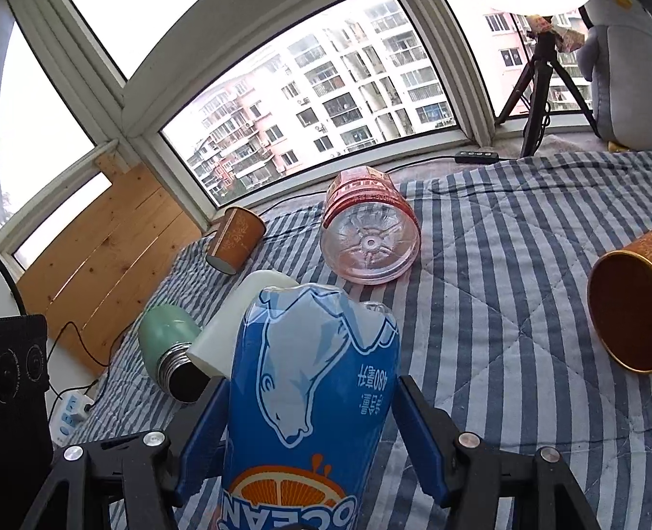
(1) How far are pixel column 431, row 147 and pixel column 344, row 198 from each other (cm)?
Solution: 32.7 cm
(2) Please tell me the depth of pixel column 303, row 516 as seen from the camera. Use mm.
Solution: 74 mm
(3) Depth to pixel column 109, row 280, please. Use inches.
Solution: 21.2 in
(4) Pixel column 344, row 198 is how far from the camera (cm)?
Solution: 24.3 cm
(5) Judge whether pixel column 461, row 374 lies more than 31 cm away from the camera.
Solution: no
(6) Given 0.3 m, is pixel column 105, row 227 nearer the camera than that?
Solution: no
